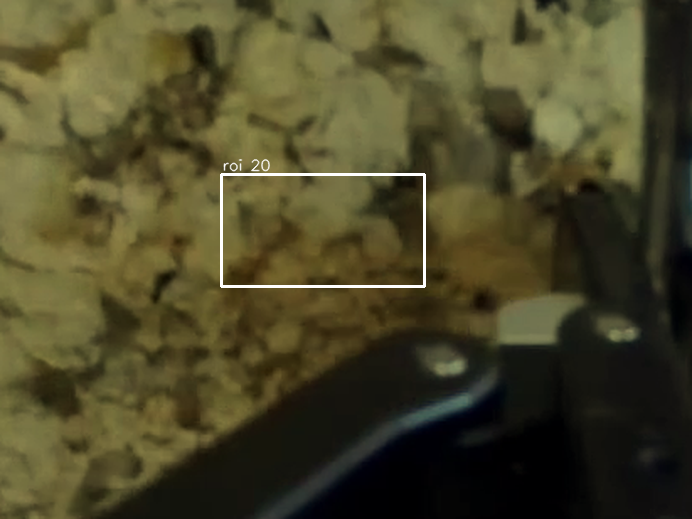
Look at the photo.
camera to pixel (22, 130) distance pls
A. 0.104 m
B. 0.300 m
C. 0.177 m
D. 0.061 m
C.
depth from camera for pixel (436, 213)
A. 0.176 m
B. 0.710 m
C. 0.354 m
A.
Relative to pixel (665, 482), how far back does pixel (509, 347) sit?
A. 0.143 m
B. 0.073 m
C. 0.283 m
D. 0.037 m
D.
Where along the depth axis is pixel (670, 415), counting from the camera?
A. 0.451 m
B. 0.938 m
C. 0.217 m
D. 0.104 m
D.
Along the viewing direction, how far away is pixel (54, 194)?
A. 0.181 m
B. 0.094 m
A.
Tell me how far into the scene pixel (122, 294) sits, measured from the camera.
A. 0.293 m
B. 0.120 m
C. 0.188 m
C.
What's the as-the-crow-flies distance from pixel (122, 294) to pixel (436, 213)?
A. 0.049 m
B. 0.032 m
A.
